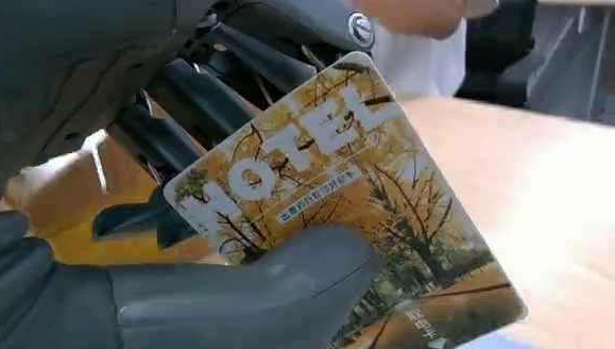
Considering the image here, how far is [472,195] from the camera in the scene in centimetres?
34.6

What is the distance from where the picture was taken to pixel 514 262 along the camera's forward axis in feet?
0.88

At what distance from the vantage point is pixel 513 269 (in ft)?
0.86

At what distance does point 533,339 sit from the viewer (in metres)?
0.21

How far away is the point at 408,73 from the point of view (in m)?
0.80
